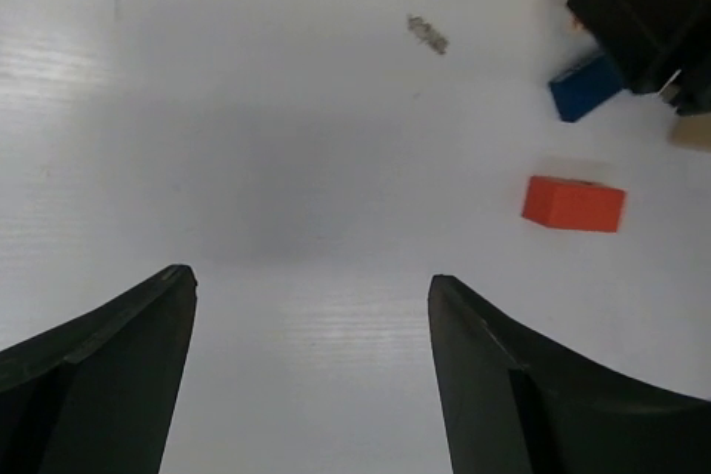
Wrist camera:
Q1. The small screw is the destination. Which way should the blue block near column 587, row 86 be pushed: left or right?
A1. Left

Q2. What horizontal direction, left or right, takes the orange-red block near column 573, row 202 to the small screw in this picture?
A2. Left

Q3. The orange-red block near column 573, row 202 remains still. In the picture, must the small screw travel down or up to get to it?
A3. Down

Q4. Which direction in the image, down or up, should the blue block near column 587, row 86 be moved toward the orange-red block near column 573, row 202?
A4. Down

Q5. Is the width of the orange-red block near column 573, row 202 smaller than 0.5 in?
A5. No

